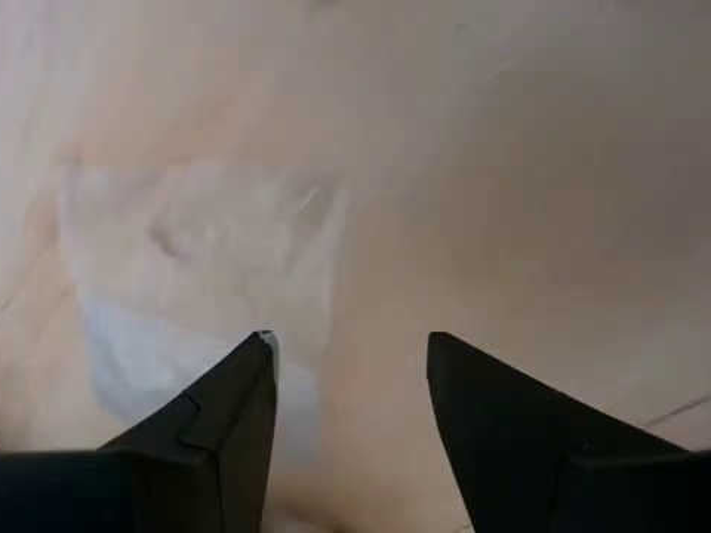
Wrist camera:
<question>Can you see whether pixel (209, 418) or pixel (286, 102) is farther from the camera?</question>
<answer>Pixel (286, 102).</answer>
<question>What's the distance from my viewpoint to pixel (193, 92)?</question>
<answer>Around 5.5 inches.</answer>
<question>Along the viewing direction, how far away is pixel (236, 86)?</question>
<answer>Around 5.4 inches.</answer>
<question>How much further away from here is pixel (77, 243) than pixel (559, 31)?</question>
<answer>Around 2.1 inches.</answer>
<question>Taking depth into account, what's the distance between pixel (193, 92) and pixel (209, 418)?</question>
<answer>Around 4.3 inches.</answer>
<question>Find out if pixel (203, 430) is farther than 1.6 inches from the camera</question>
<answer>Yes.</answer>
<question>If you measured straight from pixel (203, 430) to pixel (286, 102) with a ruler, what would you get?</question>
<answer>Around 4.0 inches.</answer>
